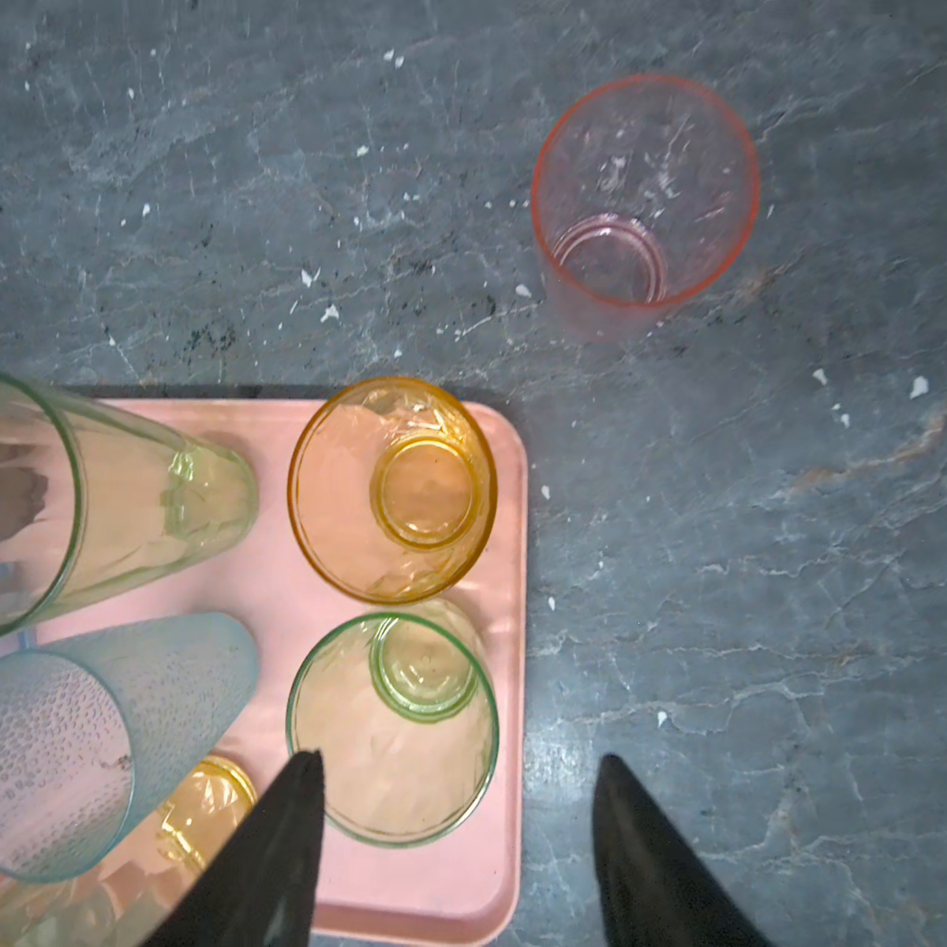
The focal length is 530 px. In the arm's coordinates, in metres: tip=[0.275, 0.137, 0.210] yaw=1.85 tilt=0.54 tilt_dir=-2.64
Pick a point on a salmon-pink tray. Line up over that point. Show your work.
Salmon-pink tray: at (439, 892)
Where the gripper would land: (496, 593)
Offset right in the image: about -0.030 m
Offset up in the image: about -0.153 m
Image right, in the arm's axes = (cos(yaw), sin(yaw)) = (cos(1.85), sin(1.85)) = (-0.276, 0.961)
Image up, in the arm's axes = (-sin(yaw), cos(yaw)) = (-0.961, -0.276)
Move = offset right * image right + offset up * image up = -0.030 * (-0.276, 0.961) + (-0.153) * (-0.961, -0.276) = (0.155, 0.013) m
Goal = tip + move = (0.275, 0.137) + (0.155, 0.013) = (0.430, 0.150) m
Length of the move = sqrt(0.155^2 + 0.013^2) = 0.156 m
Lined up before moving (within 0.02 m)? 0.156 >= 0.02, so no
